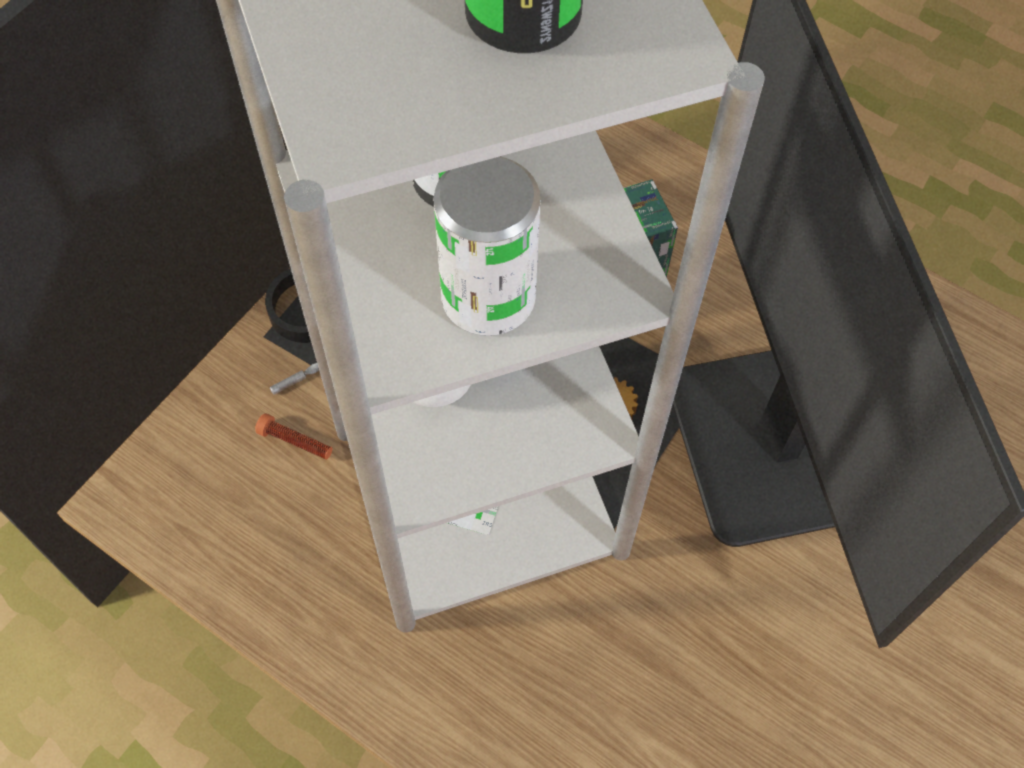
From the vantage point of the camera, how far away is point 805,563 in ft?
4.185

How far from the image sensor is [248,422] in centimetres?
134.6

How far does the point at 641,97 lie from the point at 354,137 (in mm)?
150

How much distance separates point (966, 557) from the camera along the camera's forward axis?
88.5 centimetres

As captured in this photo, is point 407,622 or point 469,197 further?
point 407,622

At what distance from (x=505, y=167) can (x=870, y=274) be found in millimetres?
361

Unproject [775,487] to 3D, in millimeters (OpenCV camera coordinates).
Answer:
(286, 112, 1304)

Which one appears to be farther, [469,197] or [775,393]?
[775,393]

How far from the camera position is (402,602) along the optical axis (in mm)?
1148

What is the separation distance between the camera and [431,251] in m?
0.866

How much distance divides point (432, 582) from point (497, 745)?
0.177 meters

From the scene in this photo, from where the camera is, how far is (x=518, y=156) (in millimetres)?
906

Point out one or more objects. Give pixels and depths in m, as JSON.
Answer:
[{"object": "monitor", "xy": [840, 357], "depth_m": 1.053}]

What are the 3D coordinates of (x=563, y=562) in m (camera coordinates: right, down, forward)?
(0.054, 0.187, 1.261)

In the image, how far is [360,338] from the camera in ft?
2.729

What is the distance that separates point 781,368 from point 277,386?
1.821 feet

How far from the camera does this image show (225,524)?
129.0 centimetres

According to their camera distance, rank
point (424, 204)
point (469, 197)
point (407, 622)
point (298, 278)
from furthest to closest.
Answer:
point (407, 622) > point (298, 278) > point (424, 204) > point (469, 197)
